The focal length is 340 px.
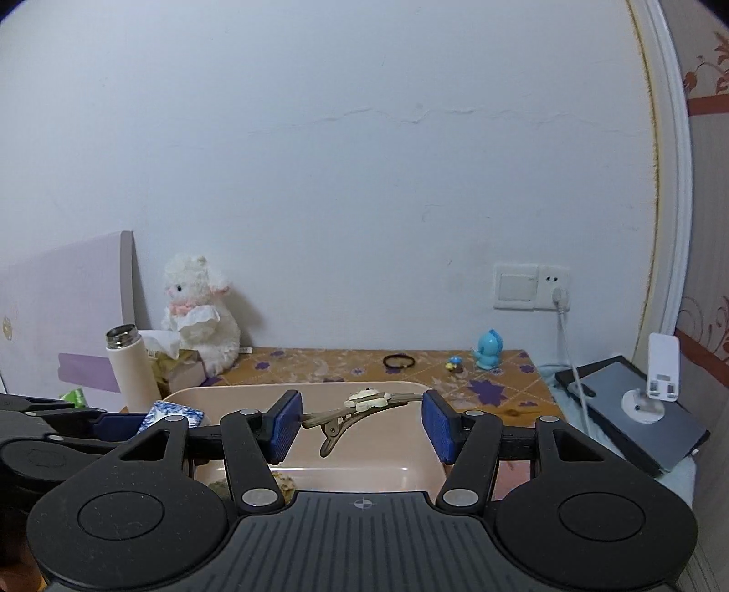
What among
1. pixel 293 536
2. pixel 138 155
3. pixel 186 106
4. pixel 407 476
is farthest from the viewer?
pixel 138 155

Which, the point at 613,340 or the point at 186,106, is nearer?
the point at 186,106

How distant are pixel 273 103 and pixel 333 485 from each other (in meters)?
0.624

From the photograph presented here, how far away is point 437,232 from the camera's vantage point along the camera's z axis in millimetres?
586

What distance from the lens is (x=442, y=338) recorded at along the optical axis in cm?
66.0

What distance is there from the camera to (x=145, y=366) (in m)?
0.436

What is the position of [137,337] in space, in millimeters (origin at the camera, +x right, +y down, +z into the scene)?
(-341, 29, 426)

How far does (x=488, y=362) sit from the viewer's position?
1.893 ft

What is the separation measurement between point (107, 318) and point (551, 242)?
38.07 inches

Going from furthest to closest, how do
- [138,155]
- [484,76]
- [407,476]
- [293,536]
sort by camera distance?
[138,155] > [484,76] > [407,476] > [293,536]

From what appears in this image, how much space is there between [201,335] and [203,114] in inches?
17.30

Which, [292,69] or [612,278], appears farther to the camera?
[612,278]

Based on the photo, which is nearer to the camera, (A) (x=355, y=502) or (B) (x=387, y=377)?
(A) (x=355, y=502)

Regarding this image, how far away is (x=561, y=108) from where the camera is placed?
1.528 ft

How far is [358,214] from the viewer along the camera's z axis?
1.930ft

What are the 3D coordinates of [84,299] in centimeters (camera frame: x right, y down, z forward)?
(-69.5, -4.5, 62.7)

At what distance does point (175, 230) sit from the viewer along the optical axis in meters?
0.626

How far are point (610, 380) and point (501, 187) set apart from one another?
43.6 cm

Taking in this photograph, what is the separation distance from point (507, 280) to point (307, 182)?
0.414 metres

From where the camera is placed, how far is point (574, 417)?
50.2cm

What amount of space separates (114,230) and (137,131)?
245 millimetres

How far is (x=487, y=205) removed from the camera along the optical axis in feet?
1.829

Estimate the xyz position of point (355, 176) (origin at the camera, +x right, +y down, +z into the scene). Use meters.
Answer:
(-0.018, -0.249, 0.563)
